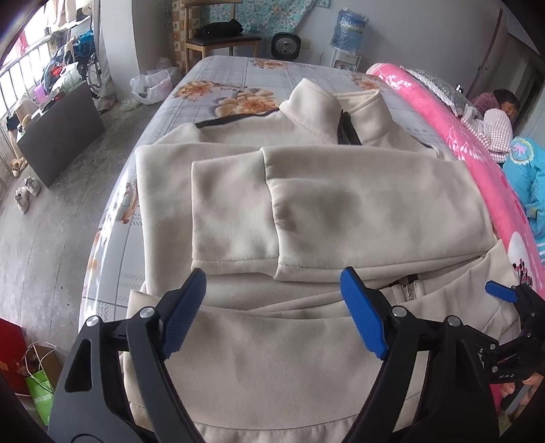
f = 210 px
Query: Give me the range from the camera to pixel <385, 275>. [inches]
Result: 6.0 inches
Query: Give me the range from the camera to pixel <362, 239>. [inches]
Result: 7.0 inches
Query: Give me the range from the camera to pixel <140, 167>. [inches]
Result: 7.1 inches
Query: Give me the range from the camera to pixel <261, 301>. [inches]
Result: 5.4 inches
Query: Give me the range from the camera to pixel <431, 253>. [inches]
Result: 6.5 inches
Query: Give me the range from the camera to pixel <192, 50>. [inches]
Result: 40.2 inches
